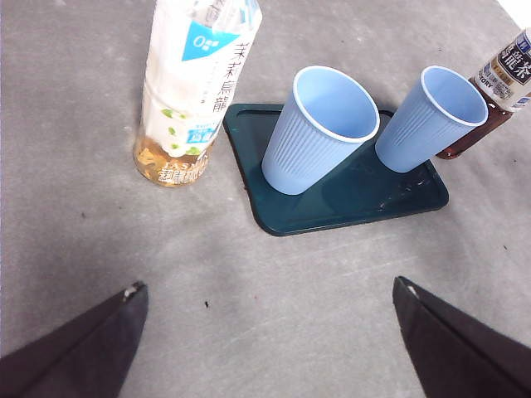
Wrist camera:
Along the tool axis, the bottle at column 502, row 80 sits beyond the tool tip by 0.339 m.
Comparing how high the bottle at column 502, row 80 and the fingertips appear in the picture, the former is higher.
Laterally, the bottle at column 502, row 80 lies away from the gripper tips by 0.257 m to the right.
